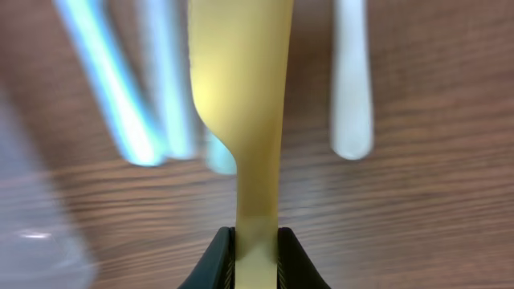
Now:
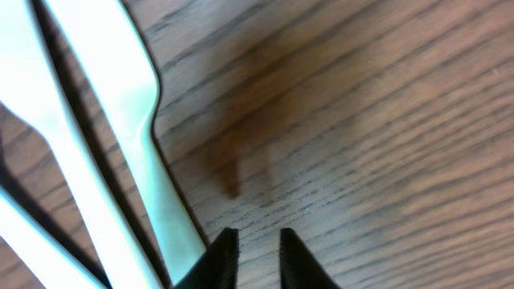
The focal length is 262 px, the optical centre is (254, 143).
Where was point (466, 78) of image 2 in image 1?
[451, 32]
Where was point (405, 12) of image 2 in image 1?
out of view
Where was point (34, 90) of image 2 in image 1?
out of view
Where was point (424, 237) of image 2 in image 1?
[387, 152]
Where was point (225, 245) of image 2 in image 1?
on the gripper
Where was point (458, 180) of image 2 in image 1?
[424, 113]
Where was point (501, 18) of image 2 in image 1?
out of view
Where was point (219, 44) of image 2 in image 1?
out of view
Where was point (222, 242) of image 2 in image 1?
on the gripper
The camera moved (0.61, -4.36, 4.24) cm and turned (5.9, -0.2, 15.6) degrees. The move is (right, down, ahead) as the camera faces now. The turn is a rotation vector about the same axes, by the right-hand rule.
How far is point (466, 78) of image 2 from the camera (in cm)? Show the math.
Match in image 1: (451, 32)
Lens distortion: small
Corrected for the turn = (451, 32) rotated by (-5.9, 0.2, -15.6) degrees = (411, 16)
Parallax in y = 16 - 78 = -62 px
Pixels from centre = 16 - 143 = -127 px
Depth = (focal length * move down - pixels from centre * move ahead) / parallax = (262 * (-4.36) - (-127) * 4.24) / (-62) = (-1142.32 - (-538.48)) / (-62) = -603.84 / (-62) = 9.7 cm
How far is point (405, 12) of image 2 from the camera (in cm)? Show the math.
Match in image 1: out of view, so can't triangulate
Depth by eye: about 8.6 cm
